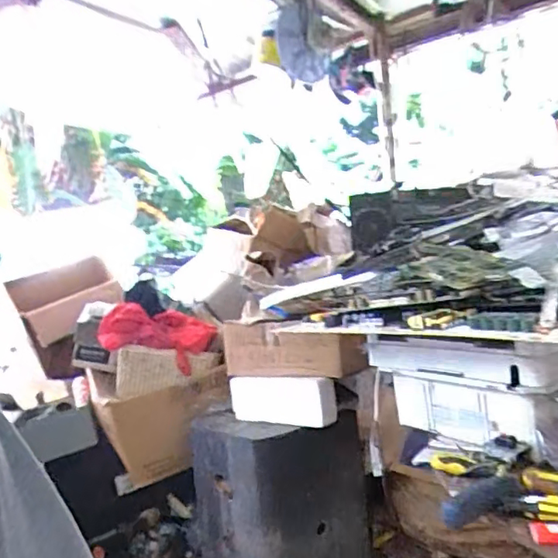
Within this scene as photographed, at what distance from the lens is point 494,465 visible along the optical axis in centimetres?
62.9

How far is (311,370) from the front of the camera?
118.2 centimetres

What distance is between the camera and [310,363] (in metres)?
1.18

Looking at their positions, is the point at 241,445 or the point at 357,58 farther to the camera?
the point at 357,58

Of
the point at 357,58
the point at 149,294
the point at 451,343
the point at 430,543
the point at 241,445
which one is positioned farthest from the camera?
the point at 357,58

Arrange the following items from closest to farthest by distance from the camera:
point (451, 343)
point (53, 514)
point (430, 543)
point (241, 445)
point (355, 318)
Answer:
1. point (53, 514)
2. point (451, 343)
3. point (355, 318)
4. point (241, 445)
5. point (430, 543)

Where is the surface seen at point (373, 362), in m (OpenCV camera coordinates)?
(0.146, 0.128, 0.849)

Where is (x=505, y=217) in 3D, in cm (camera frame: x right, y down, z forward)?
(36.7, -10.0, 89.3)

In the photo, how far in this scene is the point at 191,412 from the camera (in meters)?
1.35

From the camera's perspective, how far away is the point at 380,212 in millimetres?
1615

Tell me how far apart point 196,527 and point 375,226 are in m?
0.97

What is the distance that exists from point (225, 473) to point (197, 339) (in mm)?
358

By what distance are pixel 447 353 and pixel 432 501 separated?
64.1cm

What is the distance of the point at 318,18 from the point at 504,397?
1.95m

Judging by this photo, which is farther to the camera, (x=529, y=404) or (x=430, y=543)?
(x=430, y=543)

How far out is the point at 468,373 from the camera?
2.336ft

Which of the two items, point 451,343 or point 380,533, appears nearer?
point 451,343

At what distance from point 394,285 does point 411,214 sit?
0.77m

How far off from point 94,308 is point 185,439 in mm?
483

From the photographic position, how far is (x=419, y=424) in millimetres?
814

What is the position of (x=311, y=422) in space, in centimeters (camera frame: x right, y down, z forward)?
(6.9, 30.0, 115.0)

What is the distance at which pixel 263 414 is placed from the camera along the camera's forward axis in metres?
1.22

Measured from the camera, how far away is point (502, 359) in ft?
2.18
